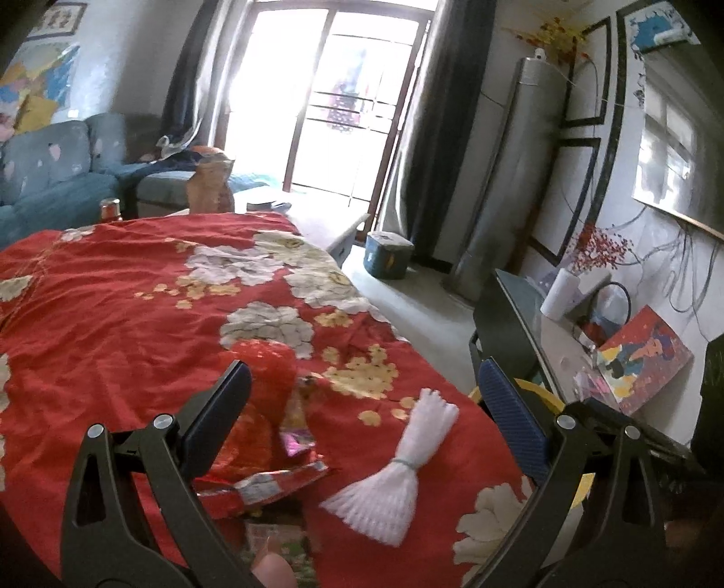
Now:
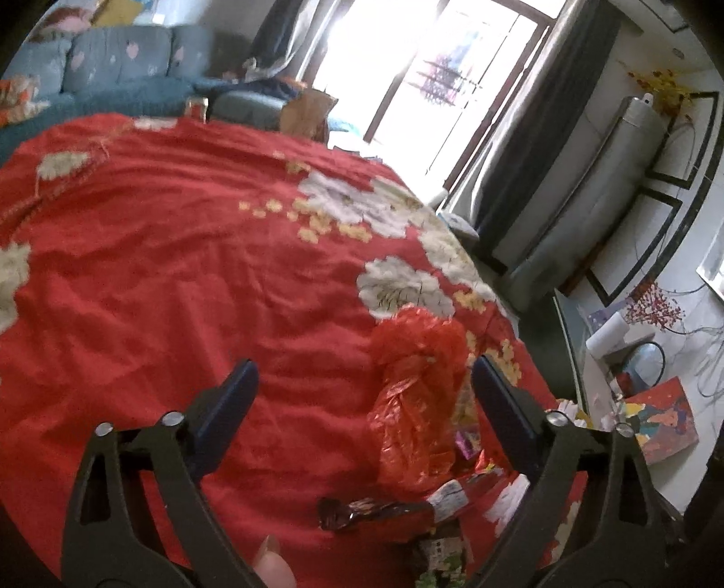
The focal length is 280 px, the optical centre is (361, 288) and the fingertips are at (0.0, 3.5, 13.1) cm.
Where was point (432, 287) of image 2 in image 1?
[291, 318]
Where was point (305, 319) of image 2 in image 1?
[177, 368]
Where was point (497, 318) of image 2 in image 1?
[368, 326]
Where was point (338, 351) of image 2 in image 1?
[197, 386]
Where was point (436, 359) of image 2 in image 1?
[257, 380]
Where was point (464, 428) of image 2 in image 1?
[294, 430]
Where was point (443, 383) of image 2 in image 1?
[264, 397]
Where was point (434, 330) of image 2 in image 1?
[254, 358]
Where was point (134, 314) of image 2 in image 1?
[73, 385]
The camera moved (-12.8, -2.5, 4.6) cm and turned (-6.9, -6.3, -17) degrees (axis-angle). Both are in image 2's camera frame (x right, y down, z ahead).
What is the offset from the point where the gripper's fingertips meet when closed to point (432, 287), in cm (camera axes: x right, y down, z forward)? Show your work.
Same point in image 1: (291, 318)
Lens distortion: small
With the camera's turn undone = (291, 318) rotated by (6.9, 6.3, 17) degrees = (322, 268)
Disparity in x = 322 - 432 = -110 px
Pixels from centre = 322 - 361 = -39 px
Depth = (focal length · move right - pixels from centre · move ahead) / disparity = (280 · (-12.8) - (-39) · 4.6) / (-110) = (-3584 - (-179.4)) / (-110) = -3404.6 / (-110) = 31.0 cm
Right of the camera ≈ 8.0 cm
Down from the camera ≈ -0.1 cm
From the fingertips = (right, down, depth) - fingertips = (8.0, -0.1, 31.0) - (0.0, 3.5, 13.1) = (8.0, -3.6, 17.9) cm
Would closing now pinch that exact spot? no
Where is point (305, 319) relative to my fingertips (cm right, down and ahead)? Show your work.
Same point in image 1: (177, 368)
Lens distortion: too large to triangulate
Estimated depth ≈ 20.3 cm
Right of the camera = (x - centre x) · depth / focal length = (305 - 361) · 20.3 / 280 = -4.1 cm
Down from the camera = (y - centre y) · depth / focal length = (319 - 288) · 20.3 / 280 = 2.2 cm
From the fingertips = (right, down, depth) - fingertips = (-4.1, 2.2, 20.3) - (0.0, 3.5, 13.1) = (-4.1, -1.3, 7.2) cm
Would closing now pinch that exact spot? no
